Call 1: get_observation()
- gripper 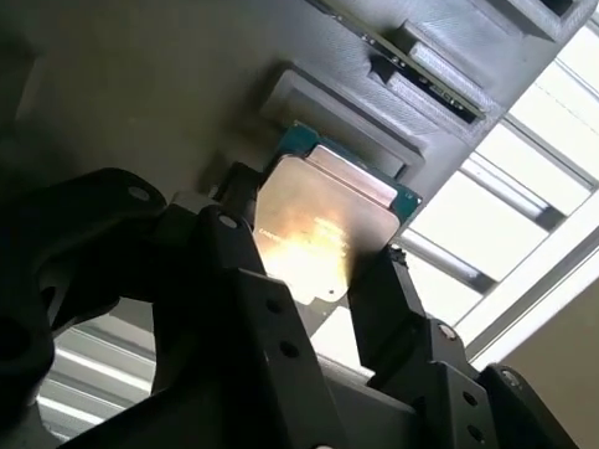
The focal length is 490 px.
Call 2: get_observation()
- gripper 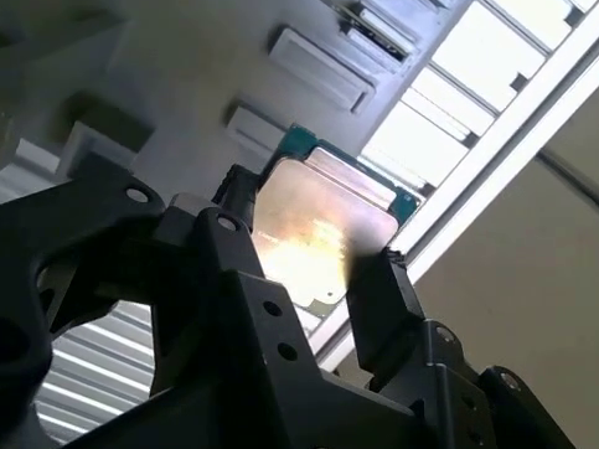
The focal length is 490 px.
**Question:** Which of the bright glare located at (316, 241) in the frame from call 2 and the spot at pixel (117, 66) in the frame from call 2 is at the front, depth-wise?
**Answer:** bright glare located at (316, 241) in the frame from call 2

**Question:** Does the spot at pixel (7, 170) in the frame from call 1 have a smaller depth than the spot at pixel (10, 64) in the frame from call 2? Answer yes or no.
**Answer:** No.

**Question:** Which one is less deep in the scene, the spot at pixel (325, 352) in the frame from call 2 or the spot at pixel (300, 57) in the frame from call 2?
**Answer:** spot at pixel (300, 57) in the frame from call 2

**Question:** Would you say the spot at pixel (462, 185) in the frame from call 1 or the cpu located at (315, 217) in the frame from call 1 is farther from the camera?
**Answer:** spot at pixel (462, 185) in the frame from call 1

